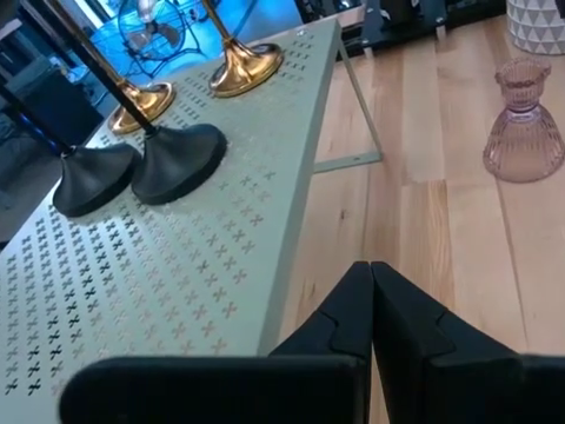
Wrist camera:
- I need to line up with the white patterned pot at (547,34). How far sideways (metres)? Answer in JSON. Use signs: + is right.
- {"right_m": 0.221}
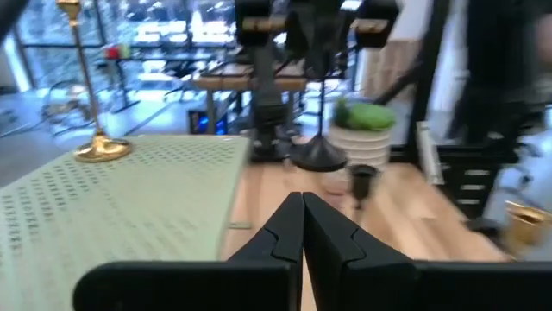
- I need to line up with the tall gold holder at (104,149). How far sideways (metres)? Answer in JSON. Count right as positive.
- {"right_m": -0.230}
